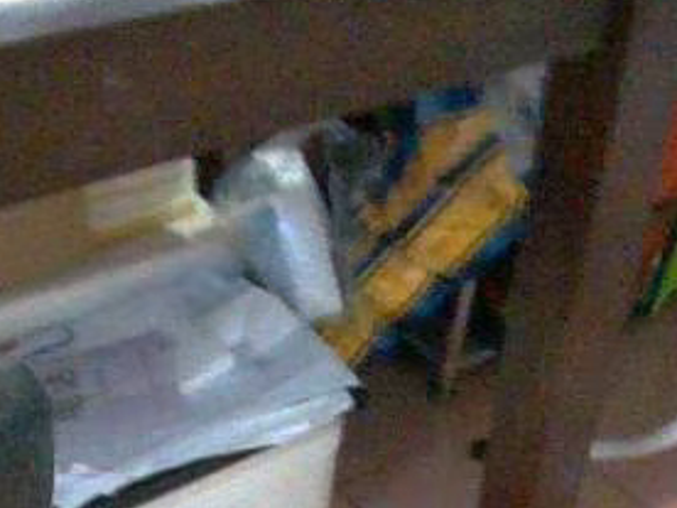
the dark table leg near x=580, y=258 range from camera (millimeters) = 664
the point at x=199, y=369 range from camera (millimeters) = 864
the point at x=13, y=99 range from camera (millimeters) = 398
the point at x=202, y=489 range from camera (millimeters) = 834
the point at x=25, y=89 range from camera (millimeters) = 399
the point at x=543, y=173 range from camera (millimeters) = 663
